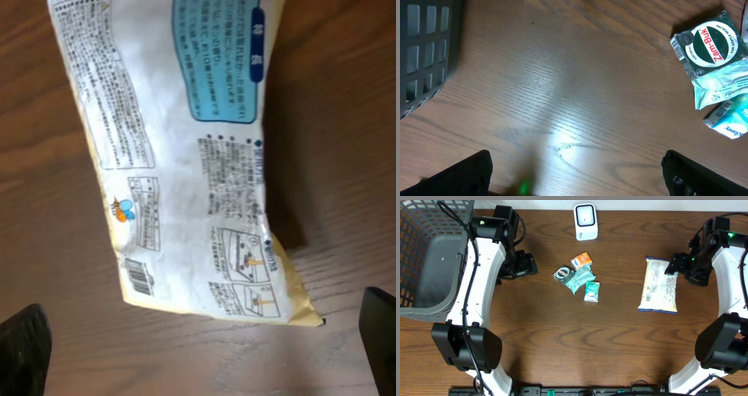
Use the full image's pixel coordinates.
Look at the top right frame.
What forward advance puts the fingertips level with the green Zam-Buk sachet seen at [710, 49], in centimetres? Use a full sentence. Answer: The remaining forward travel before the fingers are even with the green Zam-Buk sachet seen at [710, 49] is 14.8 centimetres.
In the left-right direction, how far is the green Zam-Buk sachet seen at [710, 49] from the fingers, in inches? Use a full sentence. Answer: Relative to the jaws, the side-to-side position of the green Zam-Buk sachet seen at [710, 49] is 6.5 inches right.
